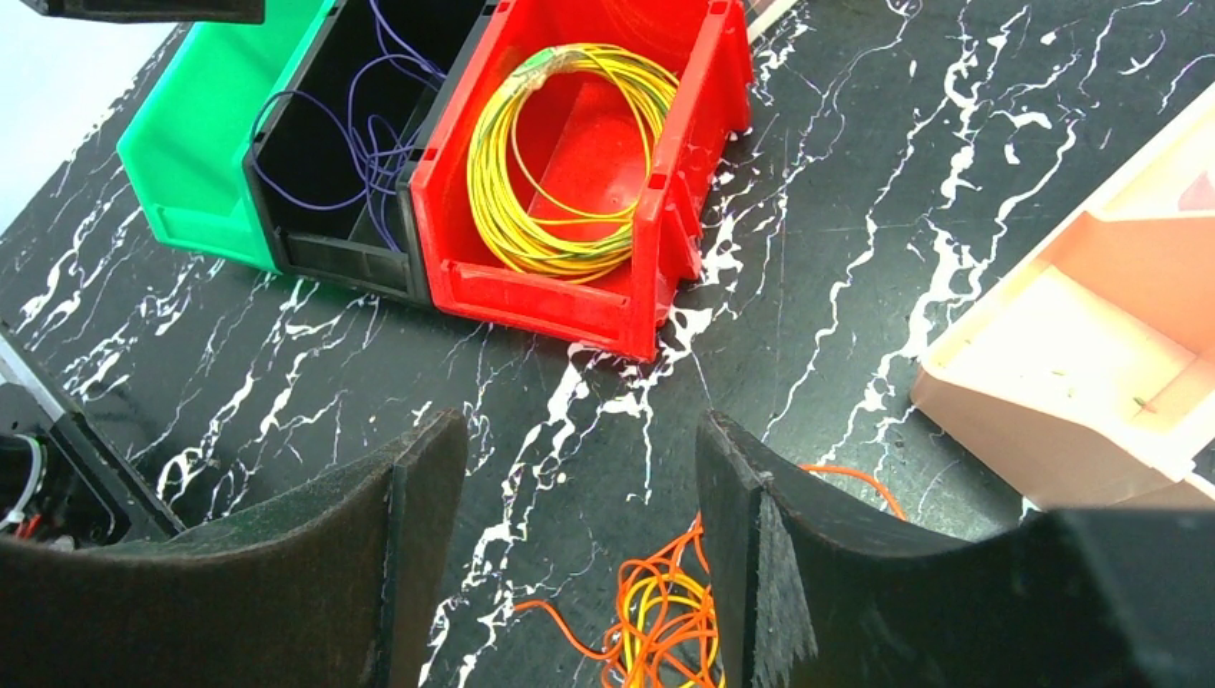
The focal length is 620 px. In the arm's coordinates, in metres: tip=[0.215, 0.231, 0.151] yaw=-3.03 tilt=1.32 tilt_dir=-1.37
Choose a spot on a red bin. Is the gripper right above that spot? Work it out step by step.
Red bin: at (579, 142)
Where the gripper would land: (697, 516)
Offset right in the picture ≈ -0.051 m
Offset up in the picture ≈ 0.213 m
Picture right, in the arm's axes = (cos(yaw), sin(yaw)) = (cos(-3.03), sin(-3.03)) = (-0.994, -0.111)
Picture up, in the arm's axes = (-sin(yaw), cos(yaw)) = (0.111, -0.994)
Move = offset right × picture right + offset up × picture up = -0.051 × (-0.994, -0.111) + 0.213 × (0.111, -0.994) = (0.074, -0.206) m
Goal = tip + move = (0.215, 0.231) + (0.074, -0.206) = (0.289, 0.025) m
Length of the move = √(0.074² + (-0.206)²) = 0.219 m
Lined up (within 0.02 m)? 0.219 ≥ 0.02, so no
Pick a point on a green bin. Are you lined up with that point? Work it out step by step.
Green bin: at (184, 144)
Where the gripper would land: (697, 516)
Offset right in the picture ≈ -0.310 m
Offset up in the picture ≈ 0.251 m
Picture right, in the arm's axes = (cos(yaw), sin(yaw)) = (cos(-3.03), sin(-3.03)) = (-0.994, -0.111)
Picture up, in the arm's axes = (-sin(yaw), cos(yaw)) = (0.111, -0.994)
Move = offset right × picture right + offset up × picture up = -0.310 × (-0.994, -0.111) + 0.251 × (0.111, -0.994) = (0.336, -0.215) m
Goal = tip + move = (0.215, 0.231) + (0.336, -0.215) = (0.551, 0.016) m
Length of the move = √(0.336² + (-0.215)²) = 0.399 m
Lined up (within 0.02 m)? 0.399 ≥ 0.02, so no
